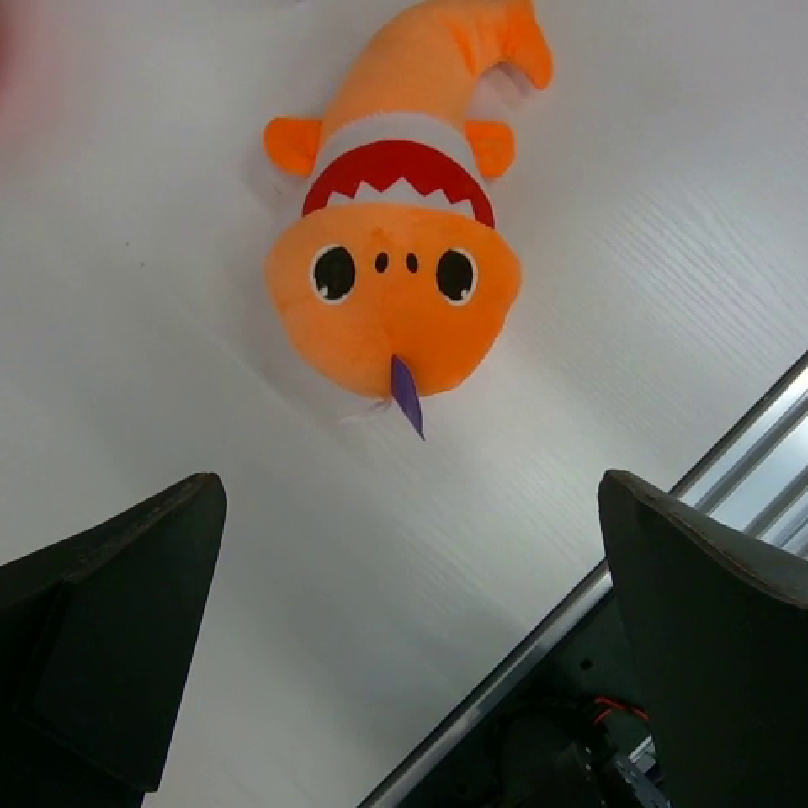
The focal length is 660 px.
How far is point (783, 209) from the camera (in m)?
0.36
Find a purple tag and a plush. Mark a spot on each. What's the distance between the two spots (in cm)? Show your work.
Purple tag: at (404, 394), depth ~ 28.1 cm
Plush: at (393, 270), depth ~ 27.0 cm
Offset across the image ~ 5.1 cm
Depth offset = 28.1 - 27.0 = 1.1 cm
Total distance = sqrt(offset across the image**2 + depth offset**2) = sqrt(5.1**2 + 1.1**2) = 5.2 cm
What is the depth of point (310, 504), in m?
0.37
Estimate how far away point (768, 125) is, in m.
0.36
